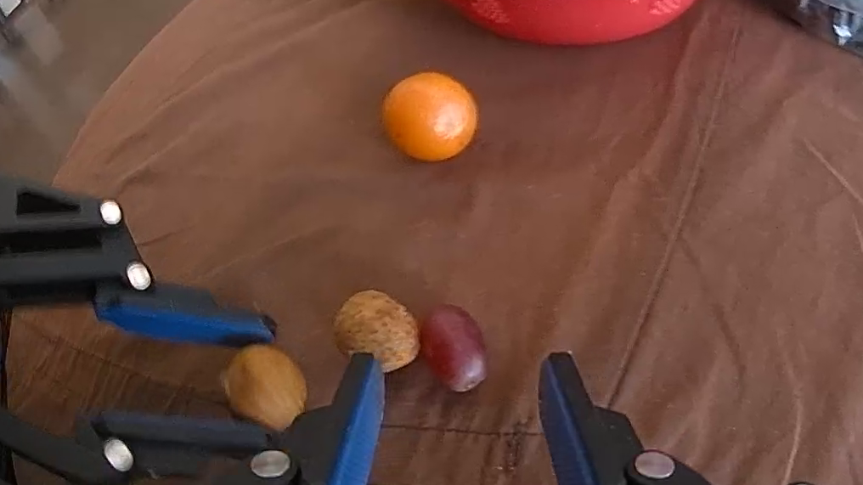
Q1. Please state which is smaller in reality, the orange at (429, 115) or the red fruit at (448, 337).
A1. red fruit

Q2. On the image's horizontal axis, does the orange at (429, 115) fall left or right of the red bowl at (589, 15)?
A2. left

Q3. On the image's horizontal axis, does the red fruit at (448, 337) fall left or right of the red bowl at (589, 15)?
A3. left

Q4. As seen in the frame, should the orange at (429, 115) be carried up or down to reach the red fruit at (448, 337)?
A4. down

